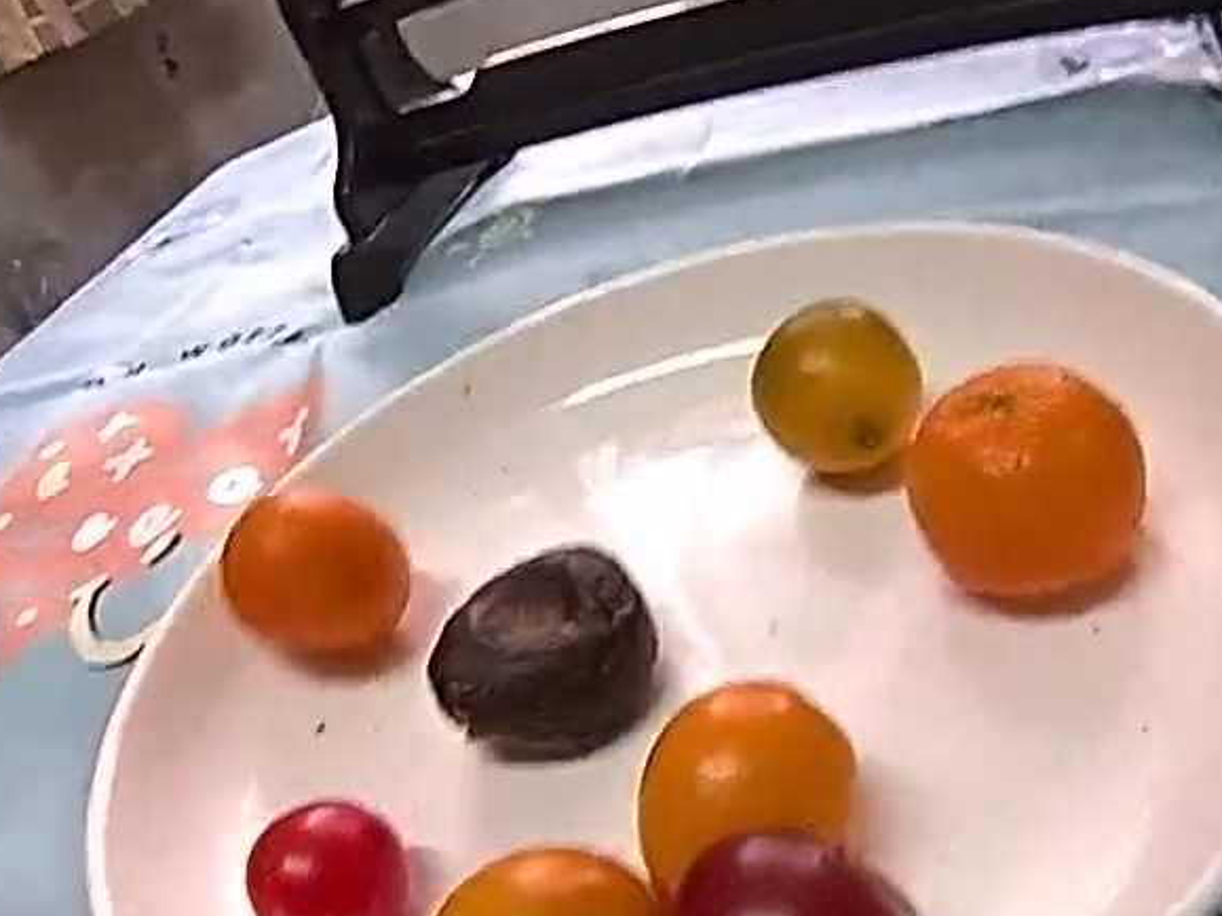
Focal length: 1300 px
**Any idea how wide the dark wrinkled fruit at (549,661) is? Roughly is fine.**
44 millimetres.

